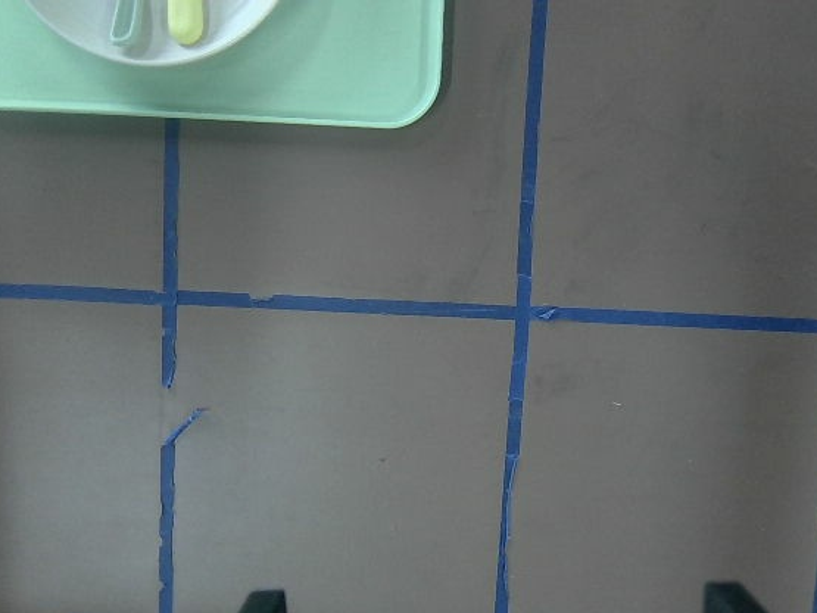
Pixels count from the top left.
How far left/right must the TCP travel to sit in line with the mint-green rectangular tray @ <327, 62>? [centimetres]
From here, 8.9 centimeters to the left.

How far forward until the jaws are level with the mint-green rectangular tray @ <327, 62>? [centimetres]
Around 31.4 centimeters forward.

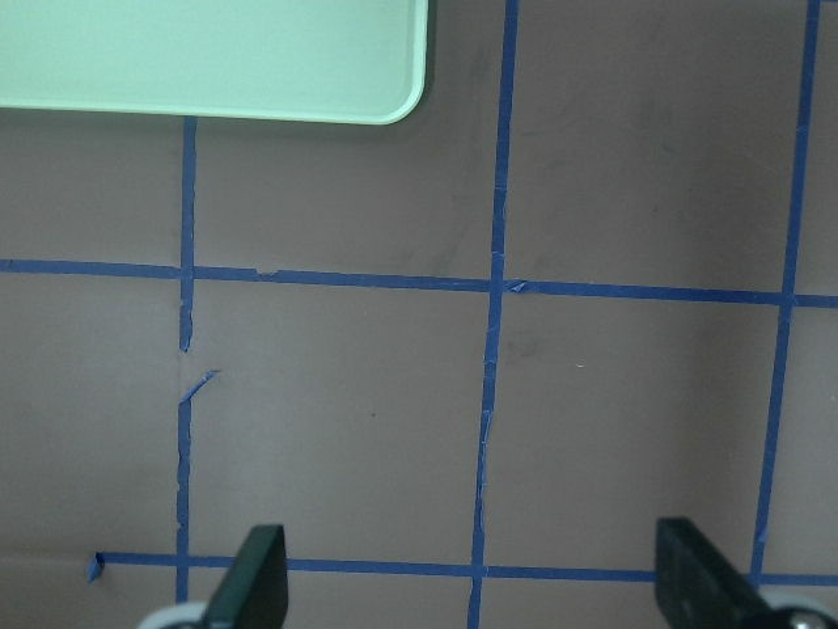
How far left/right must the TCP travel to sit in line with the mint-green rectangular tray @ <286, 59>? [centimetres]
From here, 11.7 centimeters to the left.

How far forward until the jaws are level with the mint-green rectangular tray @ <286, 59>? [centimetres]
Around 32.0 centimeters forward.

